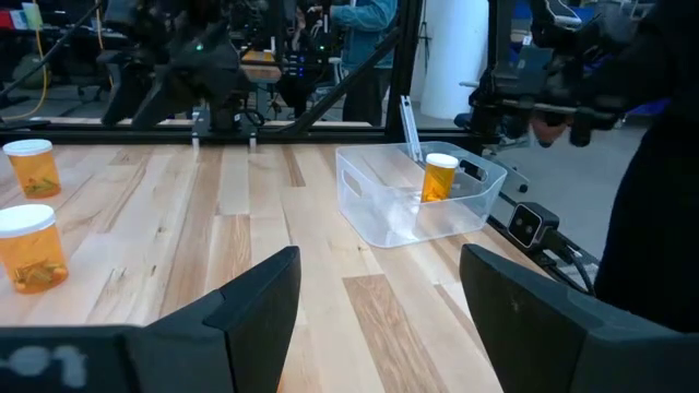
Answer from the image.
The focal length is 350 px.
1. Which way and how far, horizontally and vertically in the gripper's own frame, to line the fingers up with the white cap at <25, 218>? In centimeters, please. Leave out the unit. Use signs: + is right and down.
[-28.6, 6.0]
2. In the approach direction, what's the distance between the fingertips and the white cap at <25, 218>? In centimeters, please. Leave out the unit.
17.4
